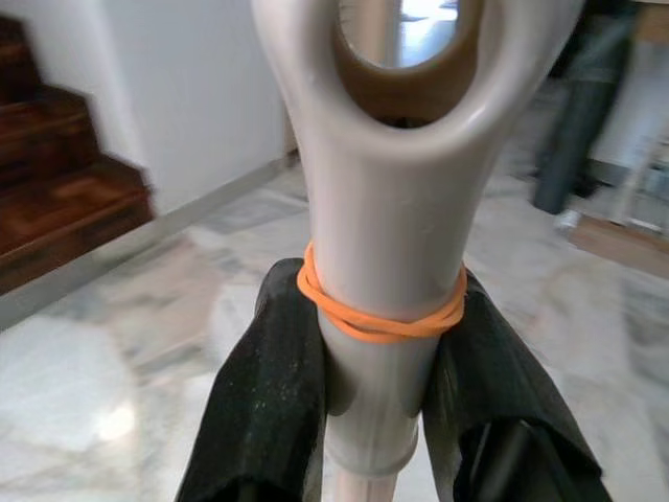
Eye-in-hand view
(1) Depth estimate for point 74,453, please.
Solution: 0.817 m
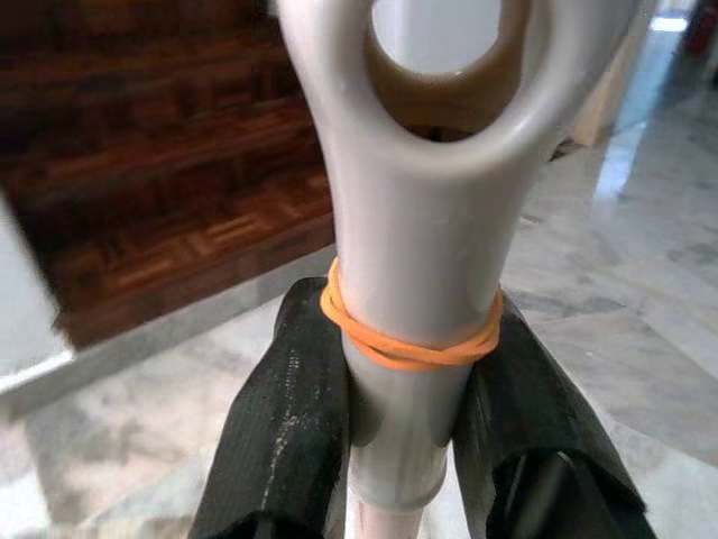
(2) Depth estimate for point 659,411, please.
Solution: 0.942 m
